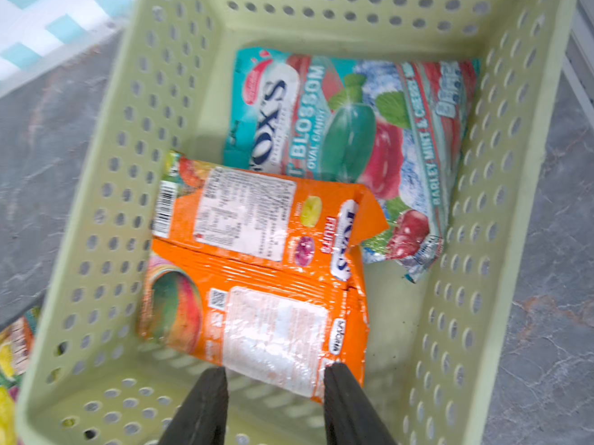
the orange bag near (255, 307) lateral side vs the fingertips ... Left.
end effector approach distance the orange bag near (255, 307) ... 8.6 cm.
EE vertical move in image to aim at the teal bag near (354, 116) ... Up.
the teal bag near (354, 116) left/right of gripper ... Right.
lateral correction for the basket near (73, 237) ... Left: 11.4 cm.
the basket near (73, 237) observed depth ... 16.9 cm.
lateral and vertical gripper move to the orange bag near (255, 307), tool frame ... Left: 1.4 cm, down: 4.4 cm.
